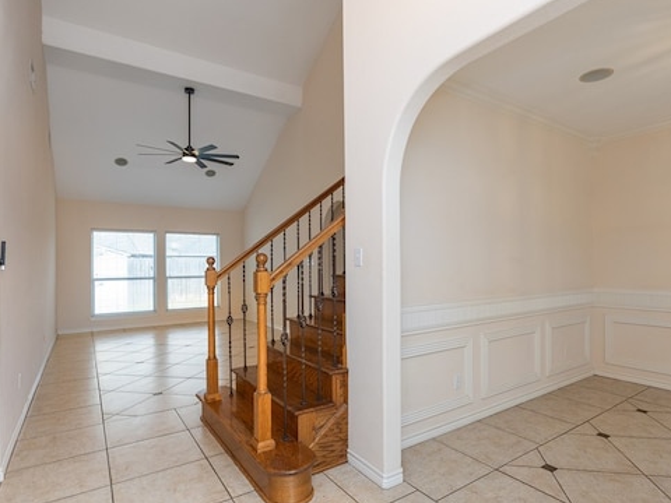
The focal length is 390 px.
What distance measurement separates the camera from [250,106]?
6237mm

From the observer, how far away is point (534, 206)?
361 cm

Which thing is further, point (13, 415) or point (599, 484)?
point (13, 415)

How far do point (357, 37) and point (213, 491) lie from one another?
2.83 metres

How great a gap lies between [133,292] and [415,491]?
7773 millimetres

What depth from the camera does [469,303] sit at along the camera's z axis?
3032mm

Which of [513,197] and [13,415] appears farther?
[513,197]

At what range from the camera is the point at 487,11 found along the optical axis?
62.7 inches

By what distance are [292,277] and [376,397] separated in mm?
4138

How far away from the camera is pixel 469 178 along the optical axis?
10.2 ft

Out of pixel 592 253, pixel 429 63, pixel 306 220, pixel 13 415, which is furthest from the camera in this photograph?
pixel 306 220

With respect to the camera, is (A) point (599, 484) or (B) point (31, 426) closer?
(A) point (599, 484)

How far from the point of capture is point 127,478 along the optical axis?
2316mm

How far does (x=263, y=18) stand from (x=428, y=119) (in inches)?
125

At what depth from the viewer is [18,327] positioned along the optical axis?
10.1 feet

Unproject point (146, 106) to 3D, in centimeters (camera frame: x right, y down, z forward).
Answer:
(-279, -213, 602)

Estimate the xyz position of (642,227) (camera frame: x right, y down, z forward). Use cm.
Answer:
(325, -26, 394)

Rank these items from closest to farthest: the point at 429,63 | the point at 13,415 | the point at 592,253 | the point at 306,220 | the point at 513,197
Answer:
the point at 429,63 < the point at 13,415 < the point at 513,197 < the point at 592,253 < the point at 306,220

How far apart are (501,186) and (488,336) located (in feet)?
4.26

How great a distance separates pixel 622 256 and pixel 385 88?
3.53 meters

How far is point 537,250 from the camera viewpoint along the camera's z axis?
3623mm

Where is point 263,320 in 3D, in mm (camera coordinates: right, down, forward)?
(-412, 407, 2268)

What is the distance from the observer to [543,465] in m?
2.31
